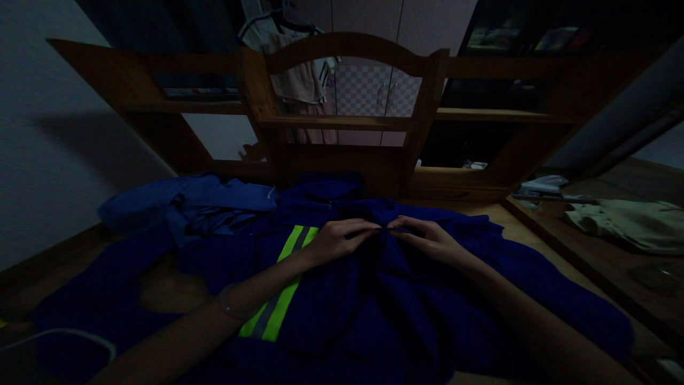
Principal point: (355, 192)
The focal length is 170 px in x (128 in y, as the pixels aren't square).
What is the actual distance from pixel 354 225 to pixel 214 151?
1199 millimetres

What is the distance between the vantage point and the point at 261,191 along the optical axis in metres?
0.41

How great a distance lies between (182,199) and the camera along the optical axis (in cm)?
34.2

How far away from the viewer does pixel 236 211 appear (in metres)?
0.36

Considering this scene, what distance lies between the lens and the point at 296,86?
0.99 meters

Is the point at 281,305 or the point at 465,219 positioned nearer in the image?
the point at 281,305

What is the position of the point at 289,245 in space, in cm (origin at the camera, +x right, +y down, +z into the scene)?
(-12.3, 13.1, 31.1)

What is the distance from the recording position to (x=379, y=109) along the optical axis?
53.38 inches

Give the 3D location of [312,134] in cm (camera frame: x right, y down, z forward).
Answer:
(-32.2, -59.7, 127.3)

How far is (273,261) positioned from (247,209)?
16.8 cm

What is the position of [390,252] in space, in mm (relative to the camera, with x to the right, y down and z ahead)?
(52, 115, 242)

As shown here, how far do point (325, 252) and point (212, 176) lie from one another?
38.8cm

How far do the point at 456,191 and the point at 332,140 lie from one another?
1256 mm

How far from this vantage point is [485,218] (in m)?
0.34

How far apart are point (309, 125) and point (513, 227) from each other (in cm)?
59.3

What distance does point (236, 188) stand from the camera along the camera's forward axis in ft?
1.30

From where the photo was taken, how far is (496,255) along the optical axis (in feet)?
1.02

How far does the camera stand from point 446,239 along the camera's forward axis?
240 millimetres

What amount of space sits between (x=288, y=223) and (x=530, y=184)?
1881 mm
